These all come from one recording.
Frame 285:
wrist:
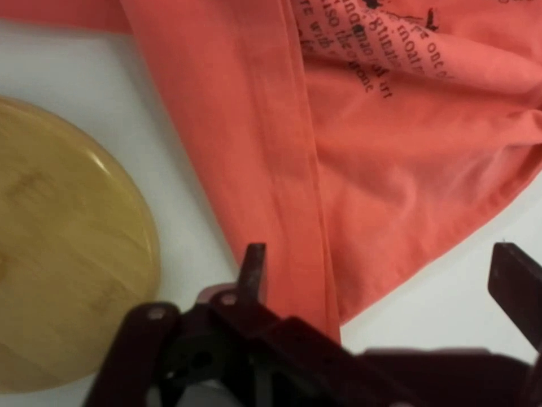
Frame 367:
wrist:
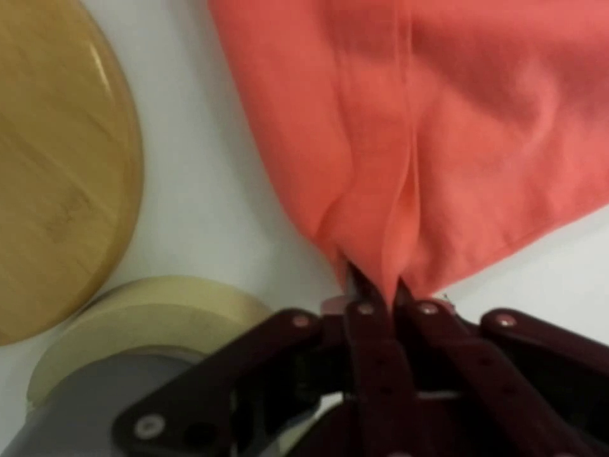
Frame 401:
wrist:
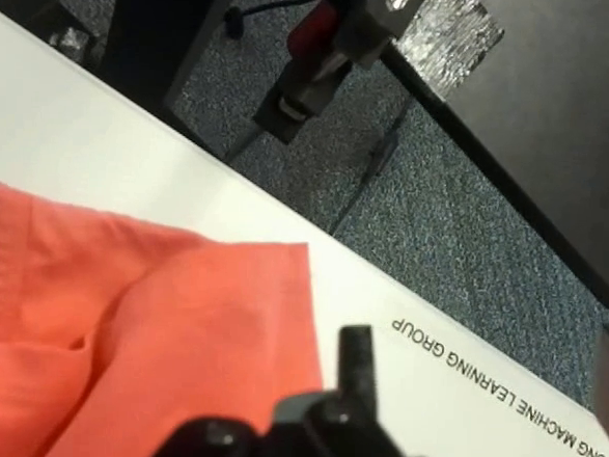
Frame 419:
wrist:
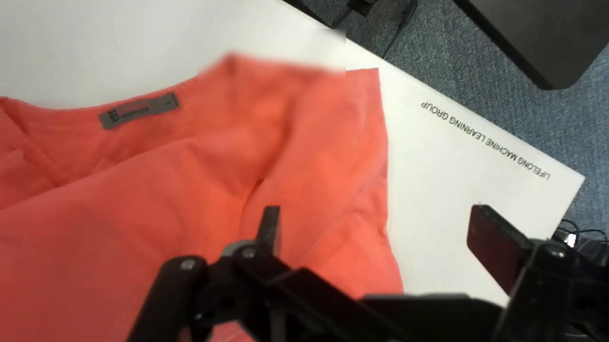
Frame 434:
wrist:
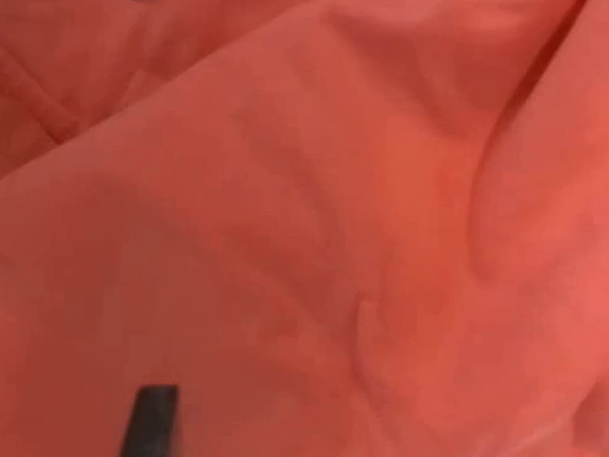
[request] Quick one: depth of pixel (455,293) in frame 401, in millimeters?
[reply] Somewhere near 1186 mm.
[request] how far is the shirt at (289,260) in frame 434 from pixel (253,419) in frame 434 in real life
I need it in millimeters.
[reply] My estimate is 59 mm.
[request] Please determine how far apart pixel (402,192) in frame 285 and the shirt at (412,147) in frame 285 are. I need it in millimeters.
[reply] It comes to 26 mm.
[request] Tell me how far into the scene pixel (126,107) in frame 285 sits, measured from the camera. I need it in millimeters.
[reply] Estimated at 214 mm.
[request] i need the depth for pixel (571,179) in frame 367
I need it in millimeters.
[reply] Depth: 170 mm.
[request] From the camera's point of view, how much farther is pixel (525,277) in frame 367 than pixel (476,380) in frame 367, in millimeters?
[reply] About 99 mm further away.
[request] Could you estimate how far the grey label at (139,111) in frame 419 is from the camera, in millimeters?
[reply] The depth is 290 mm.
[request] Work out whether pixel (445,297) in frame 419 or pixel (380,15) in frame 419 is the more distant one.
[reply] Pixel (380,15) in frame 419 is more distant.
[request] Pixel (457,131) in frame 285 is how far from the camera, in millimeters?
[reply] That's 204 mm.
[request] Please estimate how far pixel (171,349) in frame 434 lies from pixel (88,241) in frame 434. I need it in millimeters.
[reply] Close to 53 mm.
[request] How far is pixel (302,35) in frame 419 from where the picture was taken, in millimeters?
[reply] I'd say 304 mm.
